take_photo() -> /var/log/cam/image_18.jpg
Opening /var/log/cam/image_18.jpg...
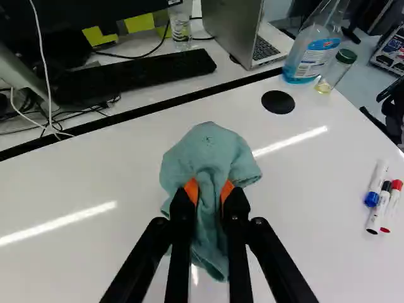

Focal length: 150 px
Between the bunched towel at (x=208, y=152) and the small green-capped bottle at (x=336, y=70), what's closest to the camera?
the bunched towel
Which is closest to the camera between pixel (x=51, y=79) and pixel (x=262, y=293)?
pixel (x=262, y=293)
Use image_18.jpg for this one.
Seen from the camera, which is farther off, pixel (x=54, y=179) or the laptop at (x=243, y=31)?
the laptop at (x=243, y=31)
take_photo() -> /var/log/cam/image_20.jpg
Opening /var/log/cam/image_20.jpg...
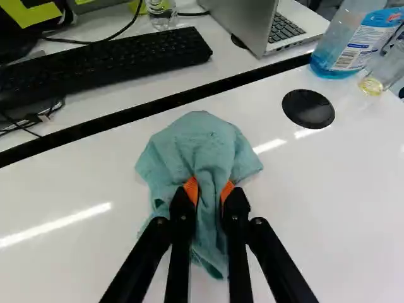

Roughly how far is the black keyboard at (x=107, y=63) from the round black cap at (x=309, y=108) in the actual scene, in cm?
about 37.0 cm
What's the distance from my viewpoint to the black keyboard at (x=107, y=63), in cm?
about 26.9 cm
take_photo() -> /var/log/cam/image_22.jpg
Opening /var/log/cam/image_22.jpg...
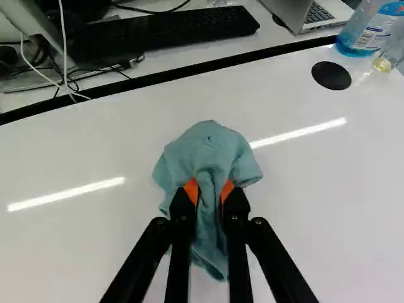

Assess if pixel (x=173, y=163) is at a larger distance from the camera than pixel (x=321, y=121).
no
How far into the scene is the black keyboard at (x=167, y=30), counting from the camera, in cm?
about 34.6 cm
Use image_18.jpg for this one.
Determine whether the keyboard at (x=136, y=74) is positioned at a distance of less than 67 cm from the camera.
yes
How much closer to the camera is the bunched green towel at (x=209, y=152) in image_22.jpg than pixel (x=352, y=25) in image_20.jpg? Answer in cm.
7.7 cm
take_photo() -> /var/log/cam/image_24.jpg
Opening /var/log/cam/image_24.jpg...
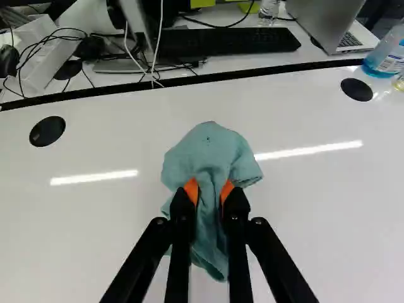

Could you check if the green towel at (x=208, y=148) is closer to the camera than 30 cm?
yes
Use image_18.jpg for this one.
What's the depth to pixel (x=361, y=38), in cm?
about 198.3 cm
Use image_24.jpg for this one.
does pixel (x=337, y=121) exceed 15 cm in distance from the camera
yes
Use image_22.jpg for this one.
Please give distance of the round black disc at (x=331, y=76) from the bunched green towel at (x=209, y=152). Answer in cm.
about 38.9 cm
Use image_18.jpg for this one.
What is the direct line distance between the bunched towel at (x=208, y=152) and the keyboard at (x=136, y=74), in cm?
about 41.0 cm
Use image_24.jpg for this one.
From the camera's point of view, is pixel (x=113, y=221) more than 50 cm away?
no
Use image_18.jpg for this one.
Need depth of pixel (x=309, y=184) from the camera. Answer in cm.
about 30.7 cm
